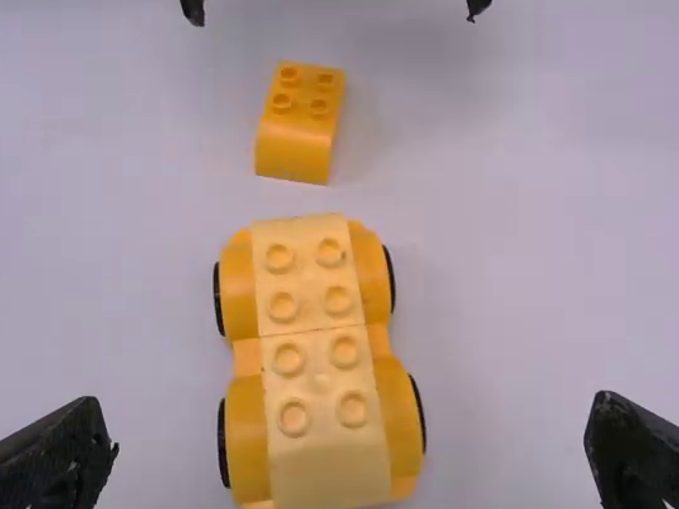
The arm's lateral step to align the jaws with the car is 8 millimetres left.
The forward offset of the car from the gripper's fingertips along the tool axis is 41 millimetres.
